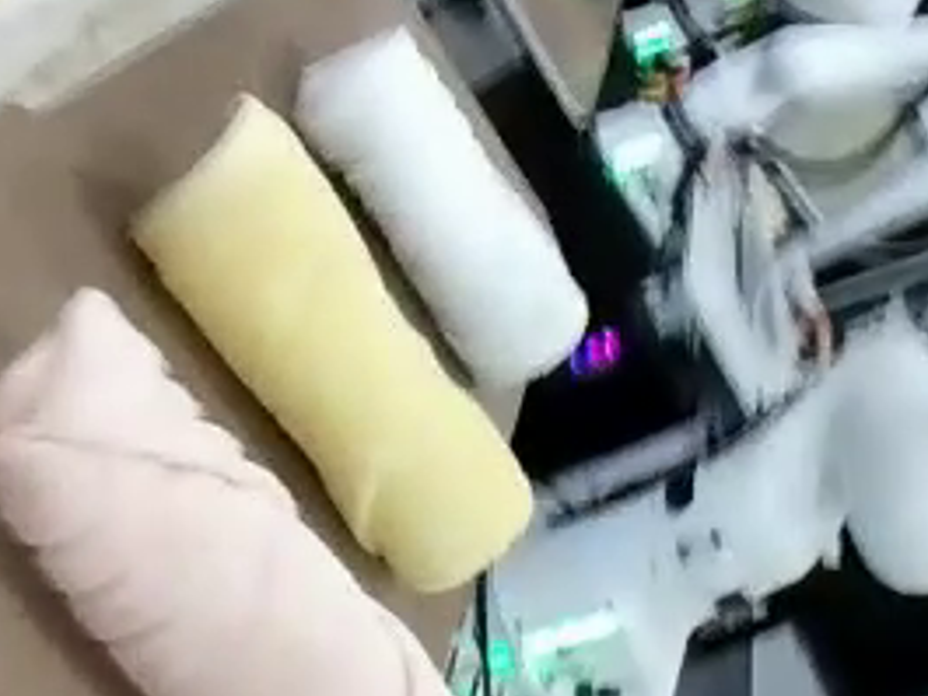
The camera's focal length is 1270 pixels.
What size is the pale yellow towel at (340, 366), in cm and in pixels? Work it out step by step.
Actual size ~ 20.9 cm
Opposite edges: (198, 165), (483, 568)
Size in pixels = sqrt((483 - 198)**2 + (568 - 165)**2) = 494 px
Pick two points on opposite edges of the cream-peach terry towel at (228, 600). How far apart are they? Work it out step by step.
Actual size ~ 7.4 cm
Opposite edges: (136, 684), (308, 529)
Size in pixels = sqrt((308 - 136)**2 + (684 - 529)**2) = 232 px
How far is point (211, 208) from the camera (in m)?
0.478
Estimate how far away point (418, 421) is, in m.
0.528
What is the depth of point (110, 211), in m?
0.497
